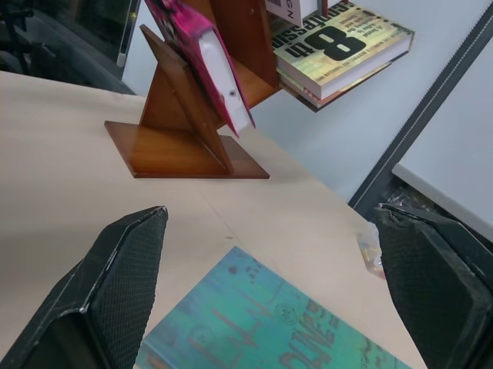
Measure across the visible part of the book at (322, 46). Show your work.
Actual size ≈ 17.1 cm
Opposite edges: (282, 69), (377, 15)
Size in pixels = √((377 − 282)² + (69 − 15)²) = 109 px
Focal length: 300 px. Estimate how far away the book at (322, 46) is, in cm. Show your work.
Distance = focal length × actual size / size in pixels = 300 × 17.1 / 109 = 47.1 cm
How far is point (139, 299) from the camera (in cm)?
7.7
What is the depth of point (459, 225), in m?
0.07
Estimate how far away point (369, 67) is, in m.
0.44
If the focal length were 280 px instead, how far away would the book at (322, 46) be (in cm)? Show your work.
Distance = focal length × actual size / size in pixels = 280 × 17.1 / 109 = 43.9 cm
